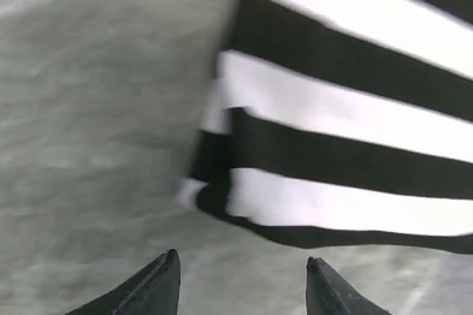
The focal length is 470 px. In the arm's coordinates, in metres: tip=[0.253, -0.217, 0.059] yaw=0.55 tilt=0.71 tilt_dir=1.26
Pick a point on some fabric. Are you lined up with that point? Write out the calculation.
Fabric: pixel (395, 61)
Going straight down, the gripper lands at: (183, 213)
Gap right in the picture ≈ 0.093 m
Gap up in the picture ≈ 0.052 m
Picture right, in the arm's axes = (cos(yaw), sin(yaw)) = (cos(0.55), sin(0.55)) = (0.853, 0.523)
Picture up, in the arm's axes = (-sin(yaw), cos(yaw)) = (-0.523, 0.853)
Move = gap right * picture right + gap up * picture up = 0.093 * (0.853, 0.523) + 0.052 * (-0.523, 0.853) = (0.052, 0.093) m
Target = tip + move = (0.253, -0.217) + (0.052, 0.093) = (0.305, -0.124) m
Length of the move = sqrt(0.052^2 + 0.093^2) = 0.107 m
Lined up (within 0.02 m)? 0.107 >= 0.02, so no
